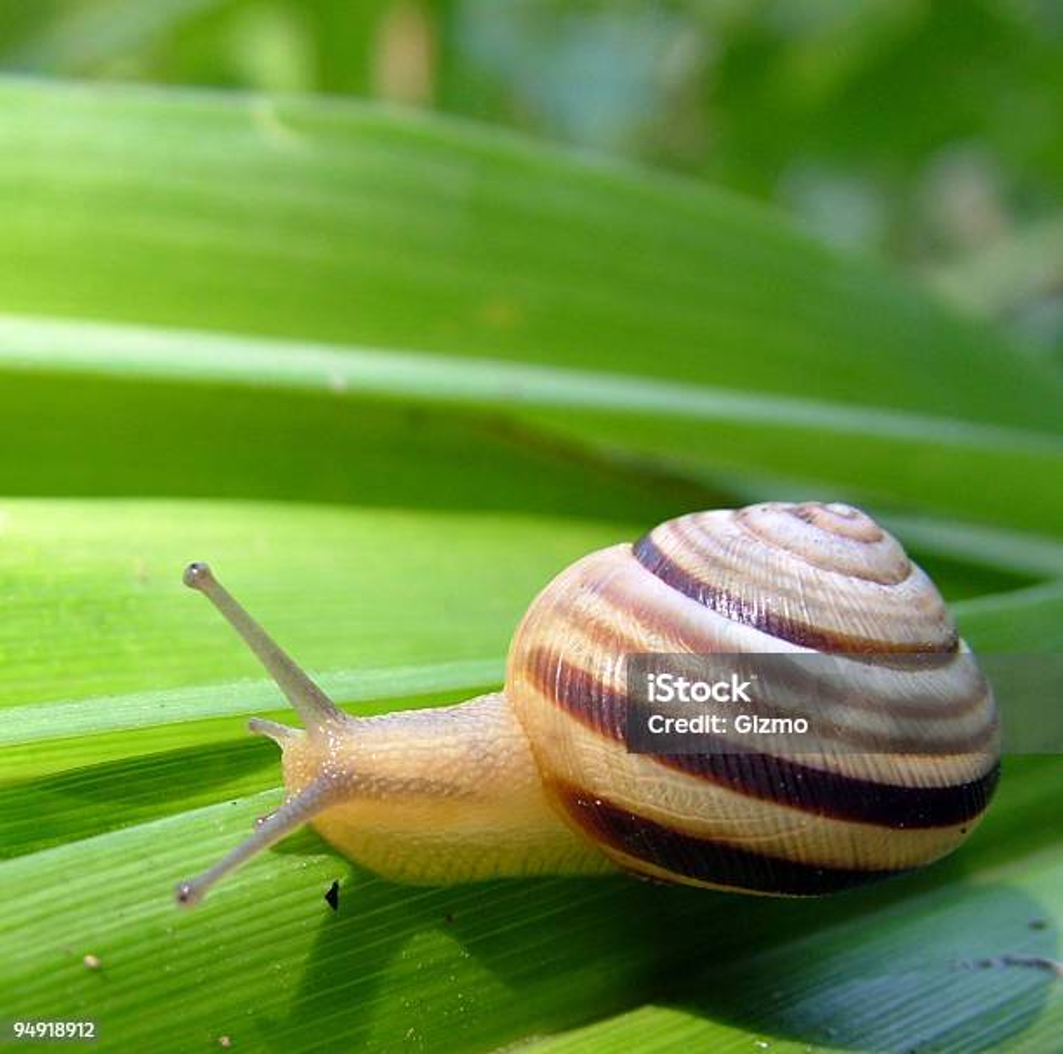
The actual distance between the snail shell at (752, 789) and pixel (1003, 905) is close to 1.7 cm.
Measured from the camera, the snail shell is 7.5 cm away.
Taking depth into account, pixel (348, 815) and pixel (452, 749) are 0.6 cm apart.
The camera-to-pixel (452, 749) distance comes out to 8.0 cm.
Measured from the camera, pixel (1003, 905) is 8.4 cm away.
